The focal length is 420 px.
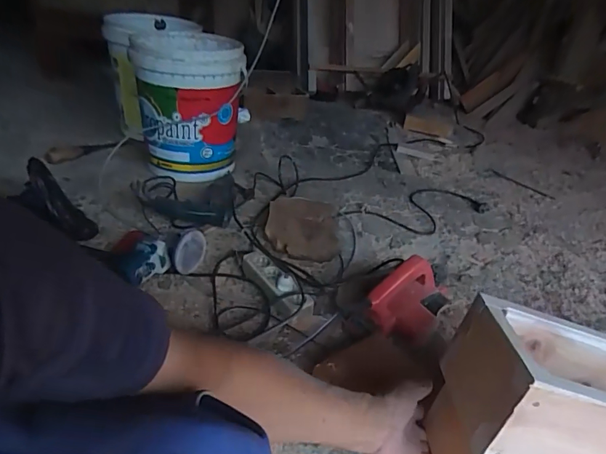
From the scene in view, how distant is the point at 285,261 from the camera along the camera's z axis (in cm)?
100.9

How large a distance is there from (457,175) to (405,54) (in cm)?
101.6

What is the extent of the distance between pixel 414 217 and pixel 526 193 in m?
0.506

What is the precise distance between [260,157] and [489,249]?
823 millimetres

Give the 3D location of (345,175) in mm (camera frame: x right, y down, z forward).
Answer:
(141, -175, 1424)

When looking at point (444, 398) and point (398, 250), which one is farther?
point (398, 250)

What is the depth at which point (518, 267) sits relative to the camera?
1125mm

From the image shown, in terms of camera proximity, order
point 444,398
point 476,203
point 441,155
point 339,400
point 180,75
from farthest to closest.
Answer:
point 441,155
point 476,203
point 180,75
point 444,398
point 339,400

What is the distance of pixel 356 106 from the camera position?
201.9 cm

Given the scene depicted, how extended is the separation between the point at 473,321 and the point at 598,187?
1469 millimetres

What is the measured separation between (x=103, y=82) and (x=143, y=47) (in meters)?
0.959

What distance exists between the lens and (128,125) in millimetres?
1375

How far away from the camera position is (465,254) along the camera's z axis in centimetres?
114.0

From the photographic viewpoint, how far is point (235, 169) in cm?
130.2

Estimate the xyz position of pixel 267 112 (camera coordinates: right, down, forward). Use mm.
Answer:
(-151, -486, 1808)

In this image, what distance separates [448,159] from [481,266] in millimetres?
677

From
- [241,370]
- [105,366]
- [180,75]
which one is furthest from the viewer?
[180,75]

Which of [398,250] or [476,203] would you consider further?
[476,203]

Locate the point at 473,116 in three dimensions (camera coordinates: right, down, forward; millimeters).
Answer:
(888, -576, 2215)

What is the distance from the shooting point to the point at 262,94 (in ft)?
5.587

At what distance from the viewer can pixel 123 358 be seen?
26.7 cm

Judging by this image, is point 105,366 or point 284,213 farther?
point 284,213

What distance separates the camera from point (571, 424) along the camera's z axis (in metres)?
0.386
